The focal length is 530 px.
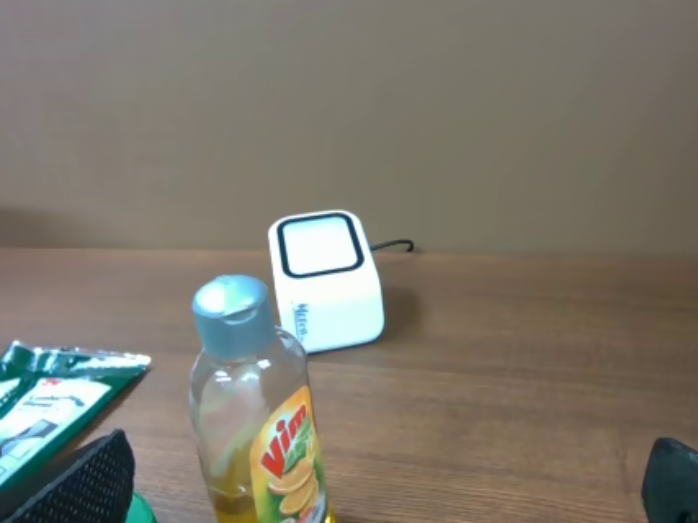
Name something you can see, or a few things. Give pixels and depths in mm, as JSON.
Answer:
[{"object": "Vim bottle", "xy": [263, 450], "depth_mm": 232}, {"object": "white barcode scanner", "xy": [326, 281], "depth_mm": 455}, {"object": "wooden table", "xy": [608, 352], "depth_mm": 417}]

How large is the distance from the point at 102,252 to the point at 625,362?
2.141 feet

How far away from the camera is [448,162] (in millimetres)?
588

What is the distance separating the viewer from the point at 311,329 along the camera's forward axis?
455 mm

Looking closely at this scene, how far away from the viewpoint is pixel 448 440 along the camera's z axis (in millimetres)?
351

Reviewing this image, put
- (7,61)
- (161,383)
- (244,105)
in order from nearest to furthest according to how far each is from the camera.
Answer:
(161,383) → (244,105) → (7,61)

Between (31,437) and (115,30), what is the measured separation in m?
0.457

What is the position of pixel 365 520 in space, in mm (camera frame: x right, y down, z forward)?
(10, 149, 301)

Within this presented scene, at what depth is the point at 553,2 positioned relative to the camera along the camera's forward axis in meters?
0.495

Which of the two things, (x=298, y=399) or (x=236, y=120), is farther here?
(x=236, y=120)

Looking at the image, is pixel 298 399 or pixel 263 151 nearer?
pixel 298 399

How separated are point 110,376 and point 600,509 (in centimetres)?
37.8

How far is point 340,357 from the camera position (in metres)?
0.454

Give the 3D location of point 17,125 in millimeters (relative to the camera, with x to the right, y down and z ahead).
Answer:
(-424, -175, 711)

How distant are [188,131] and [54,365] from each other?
1.025 feet

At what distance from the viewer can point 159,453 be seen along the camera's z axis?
0.371 m

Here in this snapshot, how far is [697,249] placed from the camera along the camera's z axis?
1.826ft

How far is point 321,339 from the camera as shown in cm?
45.9
